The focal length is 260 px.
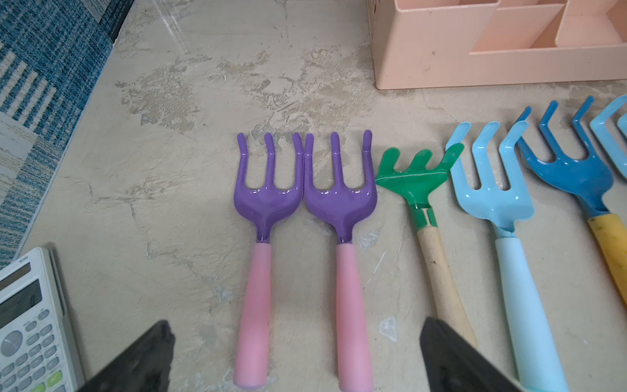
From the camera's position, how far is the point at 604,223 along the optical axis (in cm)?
22.6

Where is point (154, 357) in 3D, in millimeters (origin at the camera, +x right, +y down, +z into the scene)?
(-51, 48, 81)

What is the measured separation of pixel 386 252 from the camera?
9.45 inches

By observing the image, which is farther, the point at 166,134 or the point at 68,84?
the point at 68,84

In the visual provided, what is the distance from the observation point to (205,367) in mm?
212

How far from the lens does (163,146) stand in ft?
0.976

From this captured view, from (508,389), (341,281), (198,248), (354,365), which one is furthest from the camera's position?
(198,248)

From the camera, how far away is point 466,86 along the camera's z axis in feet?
0.988

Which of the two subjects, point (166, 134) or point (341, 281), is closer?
point (341, 281)

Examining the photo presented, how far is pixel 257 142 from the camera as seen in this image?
292 mm

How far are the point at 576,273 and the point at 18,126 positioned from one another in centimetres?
62.0

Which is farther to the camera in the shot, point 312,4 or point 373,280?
point 312,4

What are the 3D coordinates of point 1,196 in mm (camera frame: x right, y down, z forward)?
(-379, 0, 291)

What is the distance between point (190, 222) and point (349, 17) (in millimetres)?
332

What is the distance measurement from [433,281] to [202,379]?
0.203 metres

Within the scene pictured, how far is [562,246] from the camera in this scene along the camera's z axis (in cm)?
23.5

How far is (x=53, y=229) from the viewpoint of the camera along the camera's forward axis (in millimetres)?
266

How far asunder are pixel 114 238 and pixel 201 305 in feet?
0.395

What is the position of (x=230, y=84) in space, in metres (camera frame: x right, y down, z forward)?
(-0.109, -0.137, 0.327)

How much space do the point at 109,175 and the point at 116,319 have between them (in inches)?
6.00

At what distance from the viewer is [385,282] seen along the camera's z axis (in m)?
0.231

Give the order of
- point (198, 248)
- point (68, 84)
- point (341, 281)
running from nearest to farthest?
point (341, 281), point (198, 248), point (68, 84)

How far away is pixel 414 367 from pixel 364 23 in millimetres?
378
